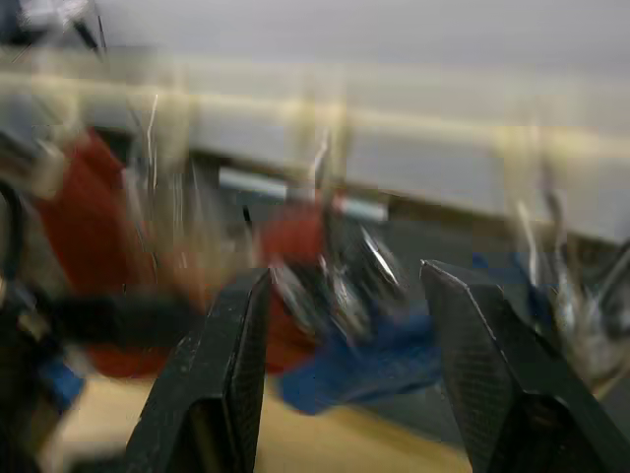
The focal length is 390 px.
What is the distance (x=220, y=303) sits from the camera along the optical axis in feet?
0.251

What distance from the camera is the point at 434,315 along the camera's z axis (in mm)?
93

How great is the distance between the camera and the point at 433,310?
3.69 inches

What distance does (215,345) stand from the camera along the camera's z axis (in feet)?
0.218

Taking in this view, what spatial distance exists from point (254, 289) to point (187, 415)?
0.098 feet

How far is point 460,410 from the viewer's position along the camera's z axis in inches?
3.00

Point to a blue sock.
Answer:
(379,360)

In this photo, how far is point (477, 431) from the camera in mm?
70

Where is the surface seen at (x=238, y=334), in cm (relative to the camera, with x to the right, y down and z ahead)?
(-1.4, 1.8, 6.9)

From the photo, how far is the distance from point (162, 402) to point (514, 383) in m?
0.055

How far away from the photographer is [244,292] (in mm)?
79

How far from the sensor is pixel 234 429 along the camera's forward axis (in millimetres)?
62

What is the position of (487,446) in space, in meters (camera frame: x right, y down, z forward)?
(0.030, 0.038, 0.067)
